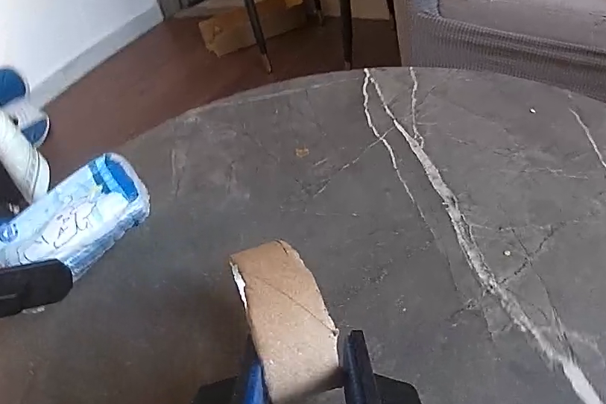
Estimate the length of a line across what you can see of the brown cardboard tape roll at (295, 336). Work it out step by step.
Physical size ≈ 2.0 cm
Edges: (250, 330), (325, 308)
Apparent size = sqrt((325 - 250)^2 + (330 - 308)^2) = 78 px
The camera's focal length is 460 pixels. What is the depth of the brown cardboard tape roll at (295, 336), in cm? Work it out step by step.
Distance = focal length * physical size / apparent size = 460 * 2.0 / 78 = 11.8 cm
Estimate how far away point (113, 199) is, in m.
0.173
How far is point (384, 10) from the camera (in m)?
1.547
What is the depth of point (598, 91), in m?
0.767
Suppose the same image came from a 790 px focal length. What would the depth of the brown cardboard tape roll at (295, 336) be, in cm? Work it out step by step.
Distance = focal length * physical size / apparent size = 790 * 2.0 / 78 = 20.3 cm
